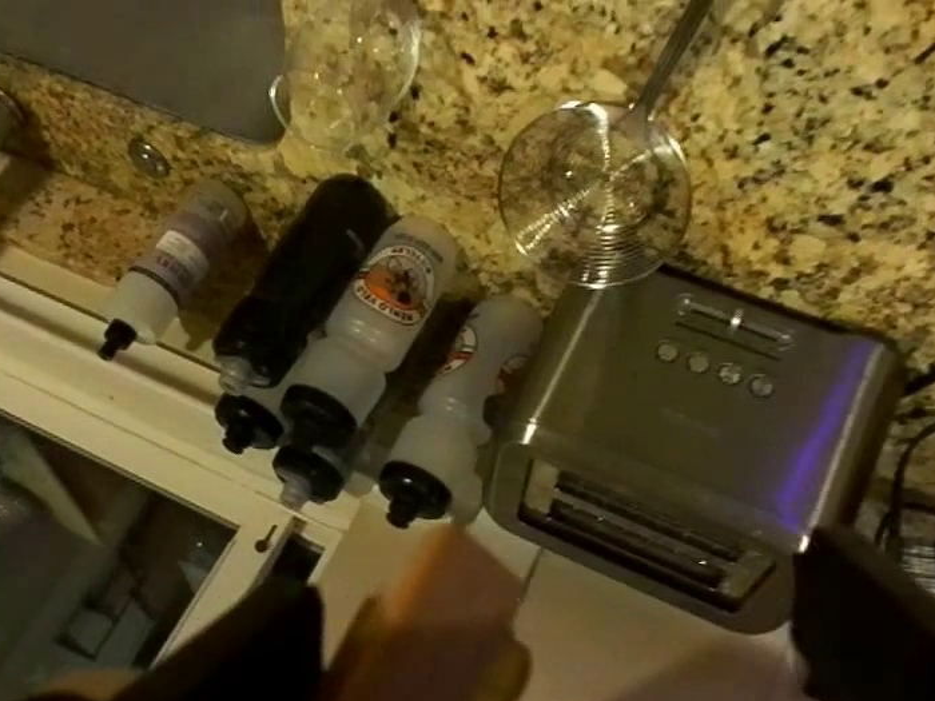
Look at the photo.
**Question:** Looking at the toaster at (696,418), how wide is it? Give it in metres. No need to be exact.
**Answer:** 0.25 metres, roughly.

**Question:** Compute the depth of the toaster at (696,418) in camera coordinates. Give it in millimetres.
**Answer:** That's 704 millimetres.

